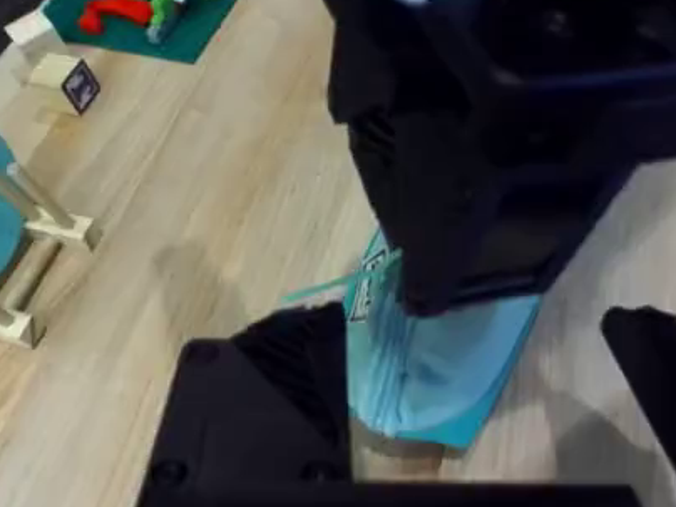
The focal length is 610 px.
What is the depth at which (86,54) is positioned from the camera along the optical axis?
47.6 centimetres

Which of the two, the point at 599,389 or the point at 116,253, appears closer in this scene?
the point at 599,389

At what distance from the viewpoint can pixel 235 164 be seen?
1.304 feet

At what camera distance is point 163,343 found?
1.103 feet

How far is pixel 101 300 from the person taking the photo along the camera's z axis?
14.02 inches

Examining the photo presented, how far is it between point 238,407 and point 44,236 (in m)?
0.284

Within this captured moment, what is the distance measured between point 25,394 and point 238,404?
242mm

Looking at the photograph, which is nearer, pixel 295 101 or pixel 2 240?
pixel 2 240

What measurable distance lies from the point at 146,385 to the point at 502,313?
19.6 cm

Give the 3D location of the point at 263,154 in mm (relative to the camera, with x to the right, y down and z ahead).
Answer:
(-48, -64, 398)

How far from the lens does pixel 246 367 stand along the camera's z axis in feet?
0.511

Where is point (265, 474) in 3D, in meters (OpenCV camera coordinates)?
(-0.015, 0.045, 0.124)

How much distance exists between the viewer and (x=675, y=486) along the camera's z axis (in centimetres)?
26.7

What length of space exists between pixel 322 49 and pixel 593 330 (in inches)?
10.58

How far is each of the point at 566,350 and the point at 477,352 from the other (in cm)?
9.8

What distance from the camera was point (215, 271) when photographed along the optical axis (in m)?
0.356

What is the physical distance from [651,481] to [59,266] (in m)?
0.340

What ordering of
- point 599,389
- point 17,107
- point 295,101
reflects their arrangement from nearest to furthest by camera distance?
point 599,389 → point 295,101 → point 17,107

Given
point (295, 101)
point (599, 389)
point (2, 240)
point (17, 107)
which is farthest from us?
point (17, 107)

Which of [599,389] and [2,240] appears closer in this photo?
[599,389]

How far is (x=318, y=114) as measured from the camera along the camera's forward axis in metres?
0.411

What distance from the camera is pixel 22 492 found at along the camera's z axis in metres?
0.303

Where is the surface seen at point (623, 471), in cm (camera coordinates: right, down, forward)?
(12.9, 9.8, 27.3)
